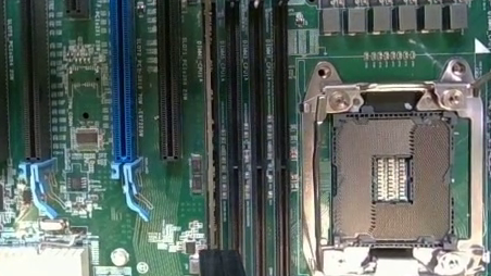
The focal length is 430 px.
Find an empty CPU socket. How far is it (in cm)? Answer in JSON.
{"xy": [388, 177], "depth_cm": 18.7}
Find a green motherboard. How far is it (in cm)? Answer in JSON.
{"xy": [88, 54], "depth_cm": 19.7}
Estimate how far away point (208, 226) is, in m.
0.193
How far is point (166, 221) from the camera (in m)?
0.196
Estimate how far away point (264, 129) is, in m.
0.189
